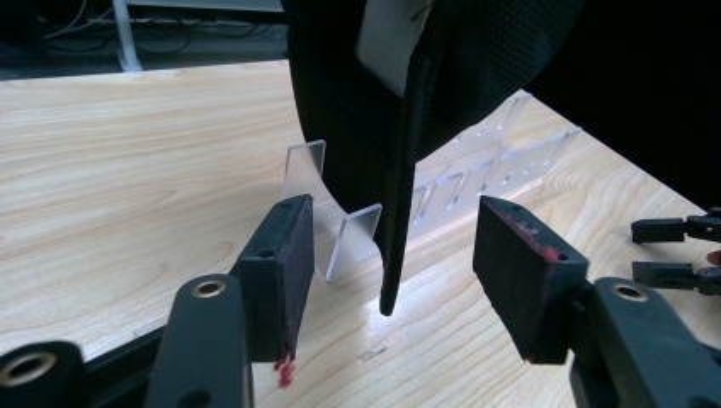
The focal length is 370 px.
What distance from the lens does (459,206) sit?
1.006ft

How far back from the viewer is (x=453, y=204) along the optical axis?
295mm

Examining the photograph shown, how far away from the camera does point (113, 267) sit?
0.729 feet

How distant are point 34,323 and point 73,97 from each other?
0.703ft

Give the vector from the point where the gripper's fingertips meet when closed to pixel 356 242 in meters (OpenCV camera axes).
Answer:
(-0.012, 0.017, 0.123)

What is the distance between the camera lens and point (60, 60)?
52.68 inches

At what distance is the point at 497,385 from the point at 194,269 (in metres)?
0.205

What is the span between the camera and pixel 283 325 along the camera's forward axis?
3.00 inches

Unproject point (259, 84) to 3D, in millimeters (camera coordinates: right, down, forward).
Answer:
(-111, -132, 404)

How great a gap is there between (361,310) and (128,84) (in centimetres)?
30.5

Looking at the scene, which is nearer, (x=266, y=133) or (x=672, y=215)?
(x=266, y=133)

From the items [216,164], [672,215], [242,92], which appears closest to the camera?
[216,164]

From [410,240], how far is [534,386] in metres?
0.128

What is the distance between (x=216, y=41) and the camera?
5.652 feet

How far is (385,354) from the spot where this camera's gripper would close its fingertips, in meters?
0.142

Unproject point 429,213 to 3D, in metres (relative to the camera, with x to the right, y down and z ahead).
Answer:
(0.051, 0.007, 0.275)

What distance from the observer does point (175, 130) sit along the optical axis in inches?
12.59

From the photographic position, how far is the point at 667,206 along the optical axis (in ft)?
1.431

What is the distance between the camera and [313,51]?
0.725 ft

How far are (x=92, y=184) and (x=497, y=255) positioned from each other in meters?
0.282

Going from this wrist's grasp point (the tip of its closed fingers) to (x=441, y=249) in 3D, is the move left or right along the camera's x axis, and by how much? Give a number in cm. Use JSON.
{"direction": "right", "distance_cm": 5.5}

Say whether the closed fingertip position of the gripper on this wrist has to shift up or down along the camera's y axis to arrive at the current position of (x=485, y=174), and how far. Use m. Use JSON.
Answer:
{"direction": "up", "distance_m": 0.031}

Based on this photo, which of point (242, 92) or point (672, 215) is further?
point (672, 215)

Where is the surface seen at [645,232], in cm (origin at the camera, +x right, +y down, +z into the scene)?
(27.7, 2.7, 35.6)

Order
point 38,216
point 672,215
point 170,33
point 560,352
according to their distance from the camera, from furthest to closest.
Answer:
point 170,33, point 672,215, point 38,216, point 560,352

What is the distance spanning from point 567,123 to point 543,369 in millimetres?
406

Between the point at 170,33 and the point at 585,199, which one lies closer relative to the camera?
the point at 585,199
